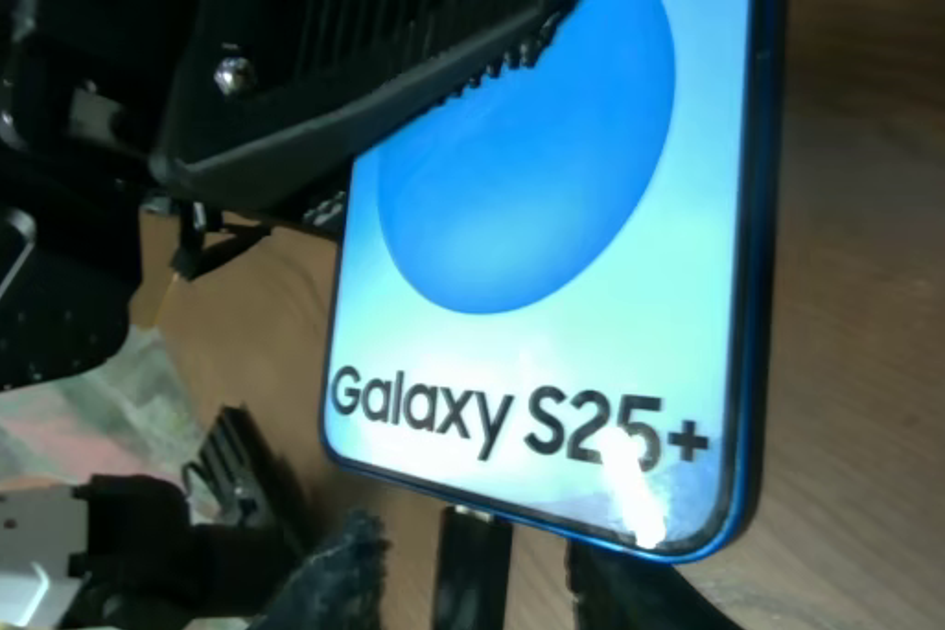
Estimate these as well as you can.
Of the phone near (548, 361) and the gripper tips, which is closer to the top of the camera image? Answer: the phone near (548, 361)
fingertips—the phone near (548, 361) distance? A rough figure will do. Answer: approximately 0.04 m
